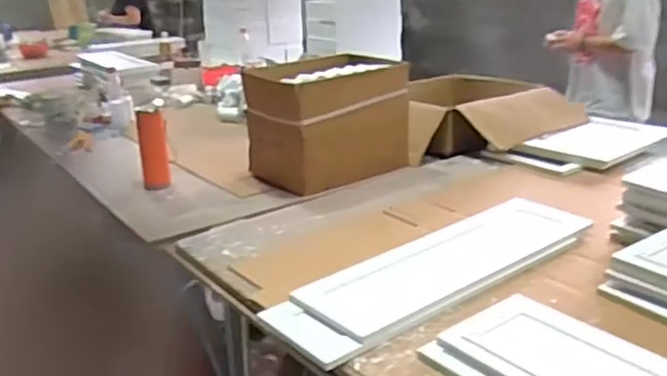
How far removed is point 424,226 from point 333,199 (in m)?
0.25

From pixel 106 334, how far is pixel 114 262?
6.86 inches

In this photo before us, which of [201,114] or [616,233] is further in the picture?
[201,114]

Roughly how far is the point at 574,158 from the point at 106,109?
148.0 centimetres

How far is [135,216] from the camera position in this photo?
147.3 cm

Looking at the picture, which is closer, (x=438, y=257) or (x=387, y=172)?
(x=438, y=257)

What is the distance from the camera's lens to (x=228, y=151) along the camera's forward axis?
1.98m

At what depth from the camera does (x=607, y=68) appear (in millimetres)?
2441

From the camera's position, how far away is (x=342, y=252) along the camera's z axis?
1.27 m

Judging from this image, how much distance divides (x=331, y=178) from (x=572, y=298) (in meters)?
0.71

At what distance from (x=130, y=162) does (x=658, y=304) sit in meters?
1.34

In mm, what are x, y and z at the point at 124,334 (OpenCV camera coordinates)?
(-499, 349, 1600)

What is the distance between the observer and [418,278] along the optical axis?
111.2cm

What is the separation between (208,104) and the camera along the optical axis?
2561mm

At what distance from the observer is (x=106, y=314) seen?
5.341 ft

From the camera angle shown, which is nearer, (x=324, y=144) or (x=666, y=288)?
(x=666, y=288)

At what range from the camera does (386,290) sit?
1079 millimetres

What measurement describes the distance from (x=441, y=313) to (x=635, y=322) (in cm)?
28.4

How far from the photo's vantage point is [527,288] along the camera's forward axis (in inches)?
43.11

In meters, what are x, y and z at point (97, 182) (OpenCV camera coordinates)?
(-0.586, -0.015, 1.670)

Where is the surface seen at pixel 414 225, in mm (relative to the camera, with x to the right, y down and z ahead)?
(165, 78, 1373)

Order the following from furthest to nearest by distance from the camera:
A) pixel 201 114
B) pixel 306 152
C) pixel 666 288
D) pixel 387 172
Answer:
1. pixel 201 114
2. pixel 387 172
3. pixel 306 152
4. pixel 666 288

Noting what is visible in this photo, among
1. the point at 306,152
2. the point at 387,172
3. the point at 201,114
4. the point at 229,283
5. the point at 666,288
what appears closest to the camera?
the point at 666,288
